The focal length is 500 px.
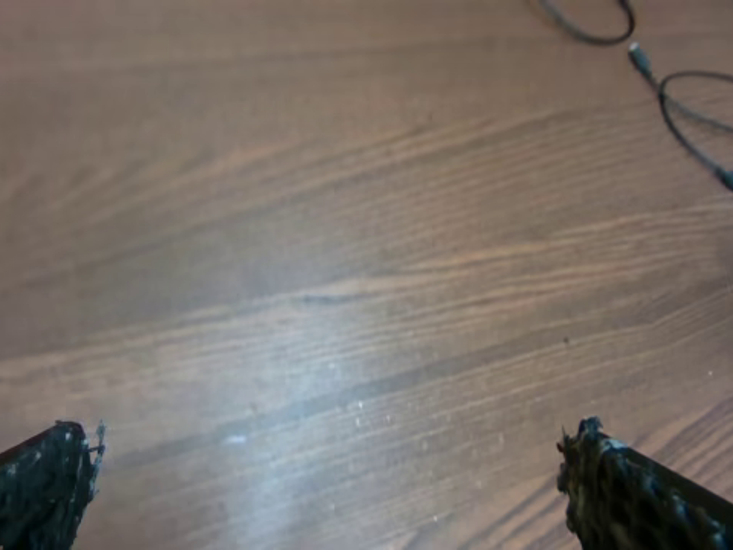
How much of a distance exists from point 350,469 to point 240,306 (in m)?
0.123

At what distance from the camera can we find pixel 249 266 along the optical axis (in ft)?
1.092

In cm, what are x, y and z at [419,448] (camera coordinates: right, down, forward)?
(3.3, 10.9, 31.5)

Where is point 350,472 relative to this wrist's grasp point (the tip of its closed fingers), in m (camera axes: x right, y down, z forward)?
(-0.003, 0.085, 0.203)

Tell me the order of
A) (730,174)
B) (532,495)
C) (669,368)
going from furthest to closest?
(730,174) → (669,368) → (532,495)

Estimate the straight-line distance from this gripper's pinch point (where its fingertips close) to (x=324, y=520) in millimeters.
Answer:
217

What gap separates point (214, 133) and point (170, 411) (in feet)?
0.672

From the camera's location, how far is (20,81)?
34.1cm

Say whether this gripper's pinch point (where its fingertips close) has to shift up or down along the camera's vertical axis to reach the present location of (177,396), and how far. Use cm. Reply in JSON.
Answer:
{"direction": "down", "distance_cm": 3.8}

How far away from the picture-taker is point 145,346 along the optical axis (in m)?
0.293

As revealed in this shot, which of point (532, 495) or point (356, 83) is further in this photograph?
point (356, 83)

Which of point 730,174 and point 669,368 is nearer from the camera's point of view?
point 669,368

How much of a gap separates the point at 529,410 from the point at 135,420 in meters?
0.254

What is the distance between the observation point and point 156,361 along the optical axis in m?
0.292

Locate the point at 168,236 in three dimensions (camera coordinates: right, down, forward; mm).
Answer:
(-133, -26, 325)

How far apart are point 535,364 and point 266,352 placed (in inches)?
7.52

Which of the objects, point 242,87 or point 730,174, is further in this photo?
point 730,174

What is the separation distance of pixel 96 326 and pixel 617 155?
1.518 feet

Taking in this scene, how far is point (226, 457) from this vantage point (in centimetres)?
28.2

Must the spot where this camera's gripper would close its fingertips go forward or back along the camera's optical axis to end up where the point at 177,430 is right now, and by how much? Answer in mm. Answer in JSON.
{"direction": "forward", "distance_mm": 185}

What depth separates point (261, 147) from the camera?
1.228ft

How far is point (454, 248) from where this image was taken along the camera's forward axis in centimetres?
38.4

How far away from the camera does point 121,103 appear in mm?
357

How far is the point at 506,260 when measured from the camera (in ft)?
1.289

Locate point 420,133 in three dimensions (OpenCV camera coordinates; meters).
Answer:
(0.045, -0.119, 0.423)

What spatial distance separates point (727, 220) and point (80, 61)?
57.7 centimetres

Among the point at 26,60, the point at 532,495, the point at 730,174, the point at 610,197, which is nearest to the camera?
the point at 532,495
